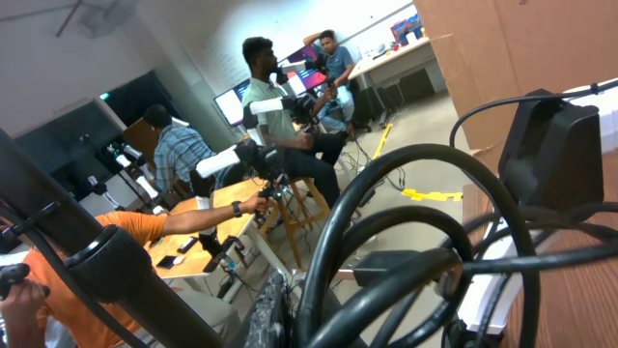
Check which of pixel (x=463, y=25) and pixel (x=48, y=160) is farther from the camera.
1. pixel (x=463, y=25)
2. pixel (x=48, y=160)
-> 2
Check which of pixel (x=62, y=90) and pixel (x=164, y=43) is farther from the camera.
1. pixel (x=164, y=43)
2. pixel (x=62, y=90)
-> 1
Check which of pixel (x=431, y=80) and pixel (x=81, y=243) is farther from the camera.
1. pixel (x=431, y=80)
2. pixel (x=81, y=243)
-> 1
